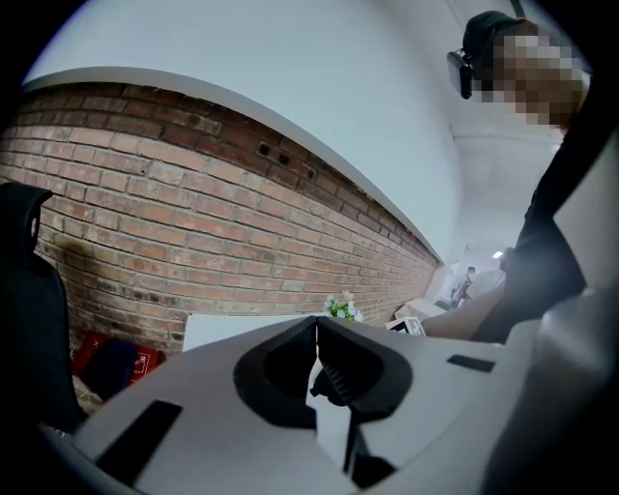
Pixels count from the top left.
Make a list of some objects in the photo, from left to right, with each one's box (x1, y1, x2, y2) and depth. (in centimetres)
1. white flower bouquet: [324, 291, 364, 322]; 59.9 cm
2. white box: [385, 316, 426, 336]; 27.6 cm

